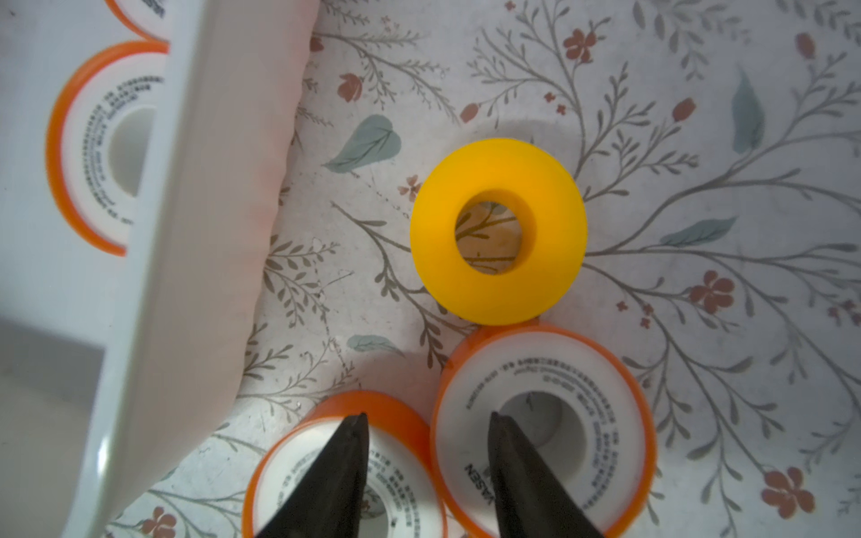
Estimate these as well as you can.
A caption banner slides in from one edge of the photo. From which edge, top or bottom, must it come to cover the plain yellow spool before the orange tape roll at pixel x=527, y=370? top
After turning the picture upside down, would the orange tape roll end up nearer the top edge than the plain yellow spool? yes
